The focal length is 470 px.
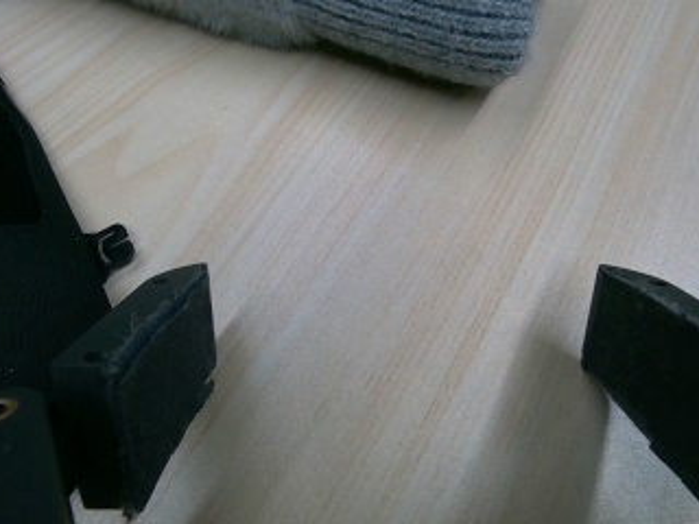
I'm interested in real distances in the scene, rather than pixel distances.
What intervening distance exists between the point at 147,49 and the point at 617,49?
0.496 feet

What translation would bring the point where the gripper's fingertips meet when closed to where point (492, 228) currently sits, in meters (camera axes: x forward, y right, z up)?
(0.007, 0.024, 0.015)

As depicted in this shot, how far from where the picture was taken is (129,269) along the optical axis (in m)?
0.115

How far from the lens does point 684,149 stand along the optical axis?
13.1 centimetres

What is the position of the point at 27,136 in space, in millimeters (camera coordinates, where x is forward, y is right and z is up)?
(129, -88, 34)

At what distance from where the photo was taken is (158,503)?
0.302ft

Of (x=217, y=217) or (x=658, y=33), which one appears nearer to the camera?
(x=217, y=217)

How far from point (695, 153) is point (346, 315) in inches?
4.29

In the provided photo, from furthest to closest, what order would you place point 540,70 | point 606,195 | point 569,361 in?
point 540,70 → point 606,195 → point 569,361

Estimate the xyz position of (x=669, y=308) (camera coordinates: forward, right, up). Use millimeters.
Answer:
(71, 49, -7)

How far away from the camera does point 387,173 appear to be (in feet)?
0.419

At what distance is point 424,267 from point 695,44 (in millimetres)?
124

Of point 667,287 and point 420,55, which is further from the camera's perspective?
point 420,55

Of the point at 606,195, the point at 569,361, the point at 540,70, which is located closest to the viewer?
the point at 569,361

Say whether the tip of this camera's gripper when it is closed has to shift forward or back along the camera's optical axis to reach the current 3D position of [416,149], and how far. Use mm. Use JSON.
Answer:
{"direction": "forward", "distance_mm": 19}

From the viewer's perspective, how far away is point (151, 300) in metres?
0.073

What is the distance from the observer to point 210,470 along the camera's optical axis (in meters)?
0.095

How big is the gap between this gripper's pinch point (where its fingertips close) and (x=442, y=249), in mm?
15

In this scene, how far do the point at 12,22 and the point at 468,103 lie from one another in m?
0.153

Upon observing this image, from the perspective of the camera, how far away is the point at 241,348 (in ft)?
0.347

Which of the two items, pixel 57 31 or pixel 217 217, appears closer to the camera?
pixel 217 217

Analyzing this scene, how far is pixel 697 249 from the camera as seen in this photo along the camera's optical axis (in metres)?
0.116

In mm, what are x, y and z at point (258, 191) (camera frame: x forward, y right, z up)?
(125, -24, 19)

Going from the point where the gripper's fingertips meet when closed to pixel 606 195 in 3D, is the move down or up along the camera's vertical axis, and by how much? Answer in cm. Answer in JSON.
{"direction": "up", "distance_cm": 2.4}

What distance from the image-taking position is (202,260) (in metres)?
0.116

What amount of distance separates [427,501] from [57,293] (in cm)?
8.9

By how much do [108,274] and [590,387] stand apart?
0.373ft
